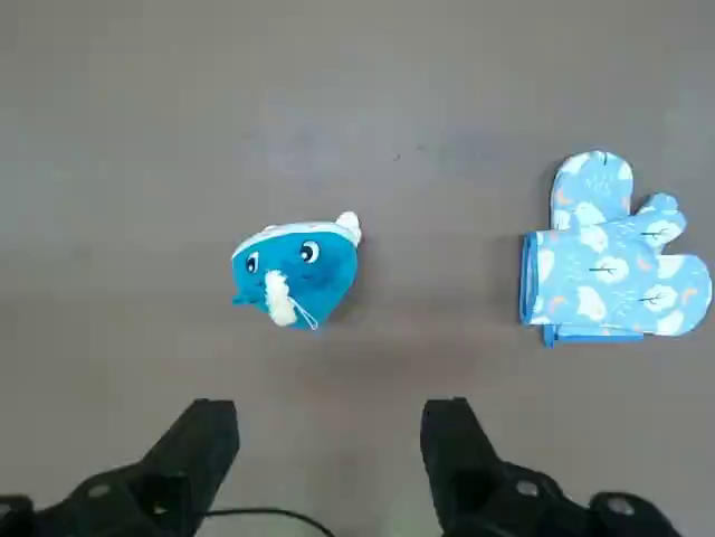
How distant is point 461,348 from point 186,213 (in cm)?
44.2

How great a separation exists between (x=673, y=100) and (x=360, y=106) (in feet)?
1.386

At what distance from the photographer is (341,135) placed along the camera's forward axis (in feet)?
1.940

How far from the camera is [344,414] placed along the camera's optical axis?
0.651 meters

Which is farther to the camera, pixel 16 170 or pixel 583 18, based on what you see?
pixel 16 170

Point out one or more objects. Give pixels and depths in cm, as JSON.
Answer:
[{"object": "brown bench", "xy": [370, 102], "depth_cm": 58.4}, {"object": "oven mitt", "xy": [609, 269], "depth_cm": 57.2}, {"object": "small blue doll", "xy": [297, 273], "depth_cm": 43.2}]

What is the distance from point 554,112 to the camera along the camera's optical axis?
583 millimetres

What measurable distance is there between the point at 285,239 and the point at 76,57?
0.424 meters

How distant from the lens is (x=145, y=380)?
2.124 feet

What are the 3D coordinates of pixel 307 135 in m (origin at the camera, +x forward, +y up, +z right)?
(0.592, 0.188, -0.073)

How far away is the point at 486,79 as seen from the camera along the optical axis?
578 millimetres

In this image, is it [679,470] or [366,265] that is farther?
[679,470]

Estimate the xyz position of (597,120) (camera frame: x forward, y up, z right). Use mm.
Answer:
(584, 208, 322)

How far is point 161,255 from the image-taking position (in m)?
0.619

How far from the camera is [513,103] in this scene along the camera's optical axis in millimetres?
582

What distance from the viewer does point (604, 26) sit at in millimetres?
567

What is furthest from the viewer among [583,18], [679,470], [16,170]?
[679,470]

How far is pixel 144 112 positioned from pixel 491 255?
0.521m
